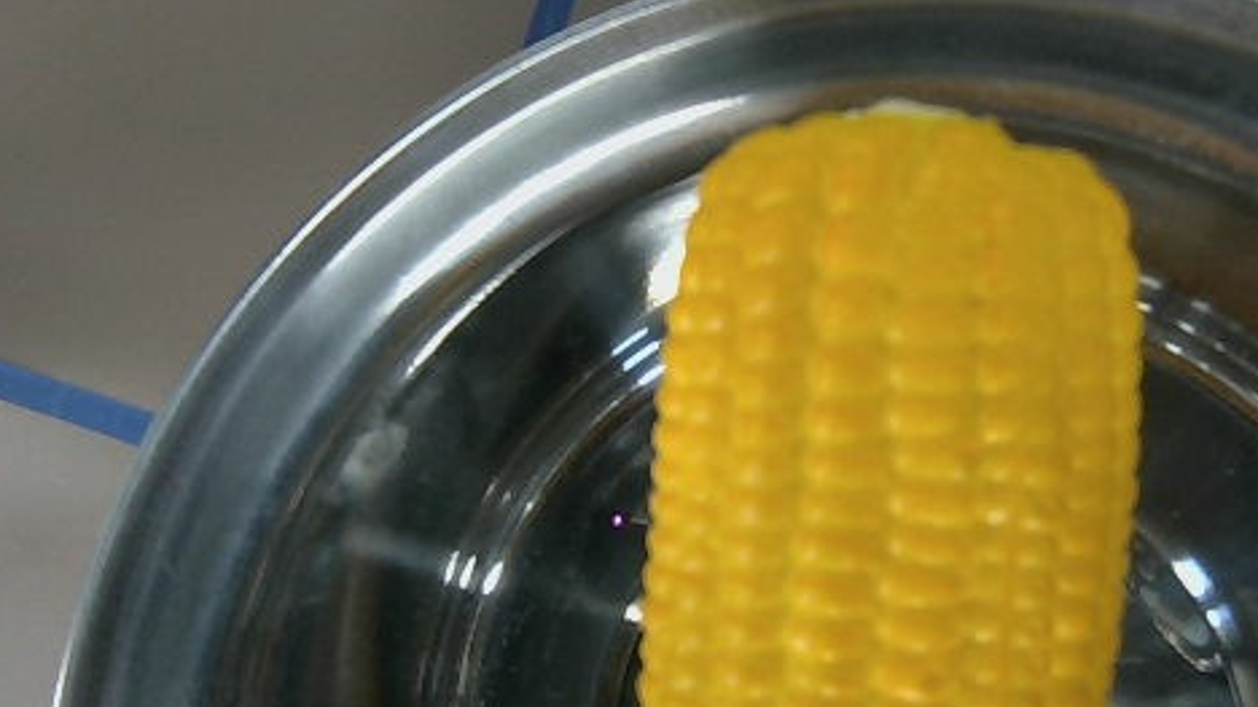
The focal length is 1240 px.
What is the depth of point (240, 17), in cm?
34.4
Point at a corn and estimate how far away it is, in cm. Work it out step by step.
Location: (891, 504)
Edges: (646, 596), (1115, 633)
Size in the image = √((1115 − 646)² + (633 − 596)²) = 470 px
True size ≈ 5.2 cm
Distance from the camera = focal length × true size / size in the image = 1240 × 5.2 / 470 = 13.7 cm
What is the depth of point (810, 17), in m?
0.17
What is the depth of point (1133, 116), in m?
0.17
